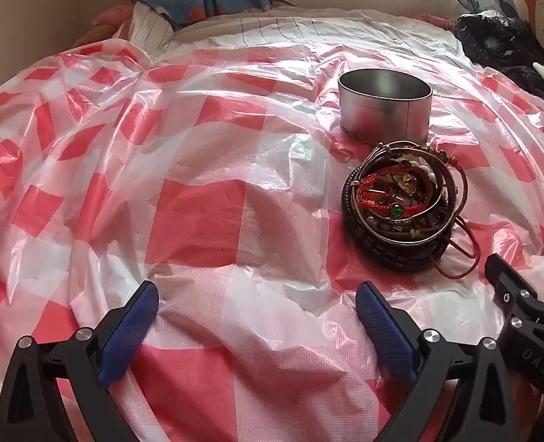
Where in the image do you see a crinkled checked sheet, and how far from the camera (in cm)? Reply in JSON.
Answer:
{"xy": [193, 211], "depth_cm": 13.8}

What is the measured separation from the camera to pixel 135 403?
0.214ft

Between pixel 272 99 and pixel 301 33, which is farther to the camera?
pixel 301 33

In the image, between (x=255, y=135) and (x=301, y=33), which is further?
(x=301, y=33)

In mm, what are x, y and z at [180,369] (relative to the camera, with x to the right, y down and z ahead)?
(-36, 61, 80)

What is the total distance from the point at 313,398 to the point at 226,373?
0.034 m

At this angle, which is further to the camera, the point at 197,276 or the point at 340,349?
the point at 197,276

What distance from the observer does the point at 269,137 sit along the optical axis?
6.82 inches

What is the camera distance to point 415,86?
200 mm

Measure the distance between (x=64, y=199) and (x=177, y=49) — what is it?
574 millimetres

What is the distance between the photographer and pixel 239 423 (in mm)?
66

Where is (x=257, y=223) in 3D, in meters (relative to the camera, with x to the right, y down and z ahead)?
(-0.008, 0.001, 0.132)

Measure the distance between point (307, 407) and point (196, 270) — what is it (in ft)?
0.278

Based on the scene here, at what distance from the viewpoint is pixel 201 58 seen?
1.168 feet

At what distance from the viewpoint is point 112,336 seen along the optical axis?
6.4 centimetres

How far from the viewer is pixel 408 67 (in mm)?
325

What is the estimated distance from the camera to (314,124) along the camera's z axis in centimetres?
21.1

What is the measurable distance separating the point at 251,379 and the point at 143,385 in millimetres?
48
